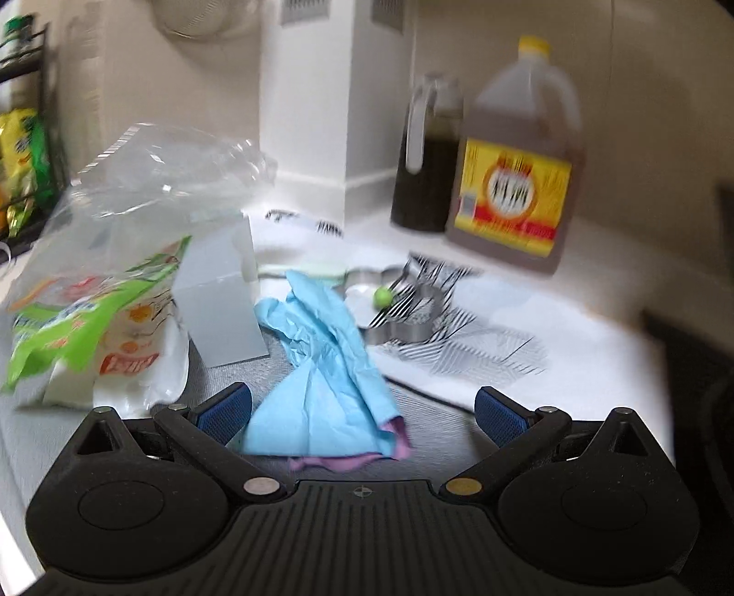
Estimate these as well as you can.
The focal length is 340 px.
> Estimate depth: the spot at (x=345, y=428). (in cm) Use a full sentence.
The spot at (x=345, y=428) sits 13.7 centimetres from the camera.
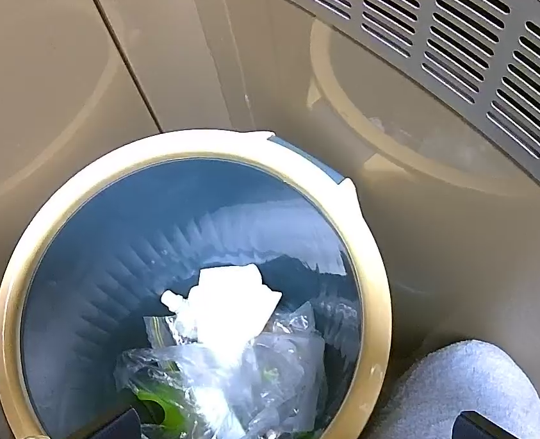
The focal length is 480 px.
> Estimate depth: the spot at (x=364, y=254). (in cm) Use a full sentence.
The spot at (x=364, y=254) sits 27.3 centimetres from the camera.
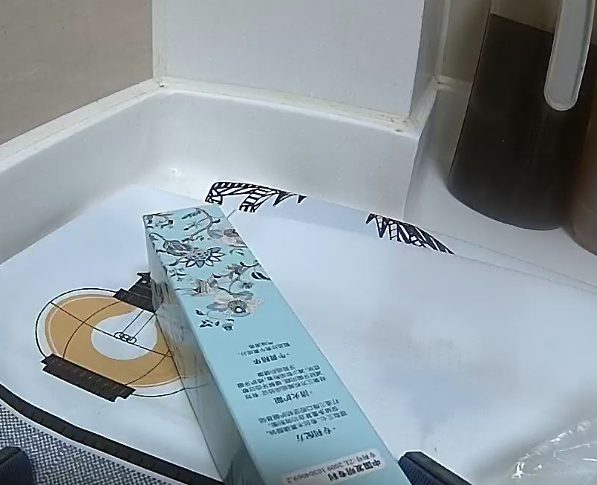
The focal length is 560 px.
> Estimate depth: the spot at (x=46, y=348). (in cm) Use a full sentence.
The spot at (x=46, y=348) sits 17.3 centimetres from the camera.
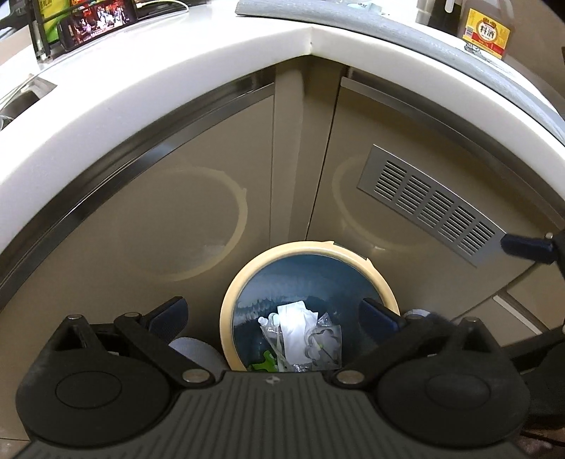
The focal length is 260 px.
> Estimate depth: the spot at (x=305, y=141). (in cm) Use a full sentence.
The spot at (x=305, y=141) sits 38.5 centimetres from the camera.
